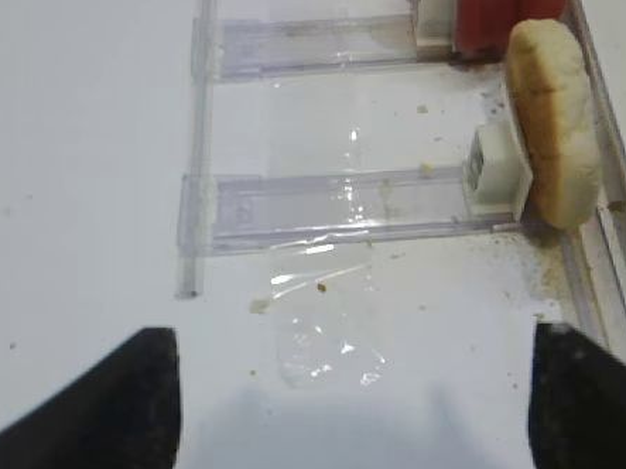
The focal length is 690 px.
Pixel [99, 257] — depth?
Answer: 31.9 cm
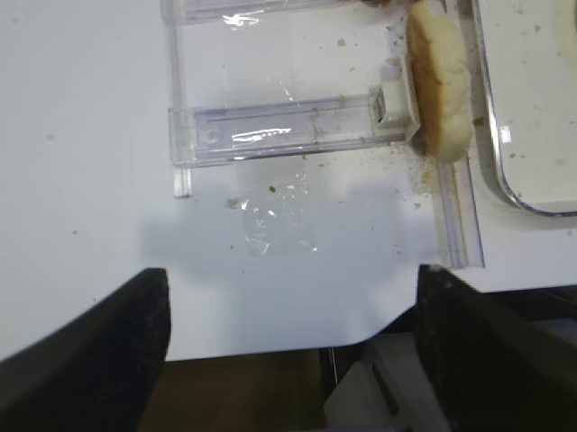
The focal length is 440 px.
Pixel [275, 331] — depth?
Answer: 27.6 cm
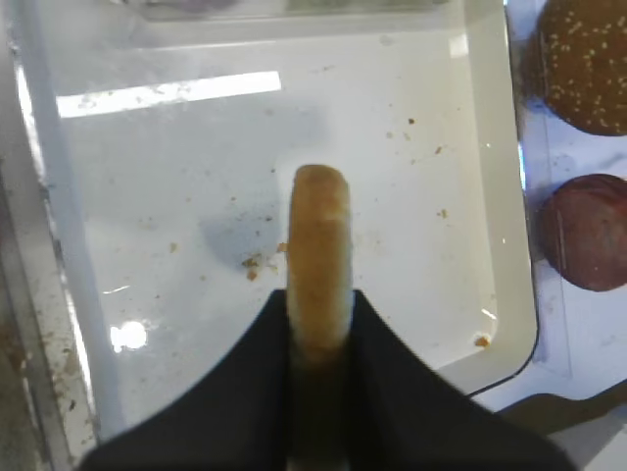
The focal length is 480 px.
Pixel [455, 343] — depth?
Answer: 30.9 cm
